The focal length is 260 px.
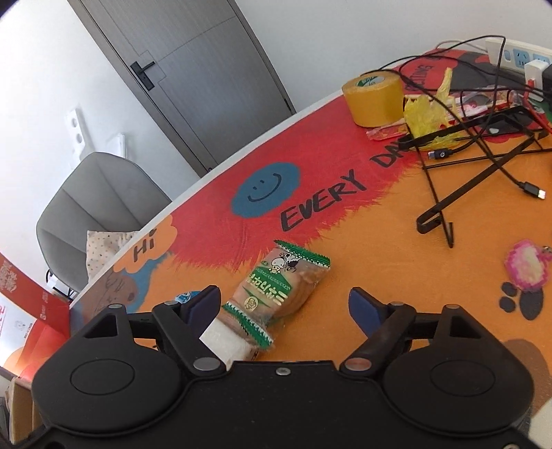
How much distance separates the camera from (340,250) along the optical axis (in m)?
0.21

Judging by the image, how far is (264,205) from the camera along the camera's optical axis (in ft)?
0.95

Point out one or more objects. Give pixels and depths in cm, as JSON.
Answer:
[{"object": "white pack", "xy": [226, 340], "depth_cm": 17.5}, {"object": "green biscuit", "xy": [276, 286], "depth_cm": 18.5}]

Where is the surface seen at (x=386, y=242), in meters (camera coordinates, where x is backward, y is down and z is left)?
(-0.192, 0.012, -0.081)

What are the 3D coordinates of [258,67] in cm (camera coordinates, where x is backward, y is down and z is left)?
(-152.7, -110.2, 17.0)

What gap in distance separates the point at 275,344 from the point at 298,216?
12.5 centimetres

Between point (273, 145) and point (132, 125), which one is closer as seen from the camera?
point (273, 145)

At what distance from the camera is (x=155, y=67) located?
125.4cm

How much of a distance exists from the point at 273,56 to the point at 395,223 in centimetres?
165.9

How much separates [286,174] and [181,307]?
0.771ft

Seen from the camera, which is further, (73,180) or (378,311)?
(73,180)

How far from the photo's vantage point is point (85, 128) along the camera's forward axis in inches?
48.50

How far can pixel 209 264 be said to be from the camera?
10.61 inches

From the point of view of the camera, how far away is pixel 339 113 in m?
0.35

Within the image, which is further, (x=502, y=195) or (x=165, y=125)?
(x=165, y=125)

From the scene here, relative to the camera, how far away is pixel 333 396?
0.05m

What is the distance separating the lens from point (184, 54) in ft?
4.21

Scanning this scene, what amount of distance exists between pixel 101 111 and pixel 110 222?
107.8 centimetres
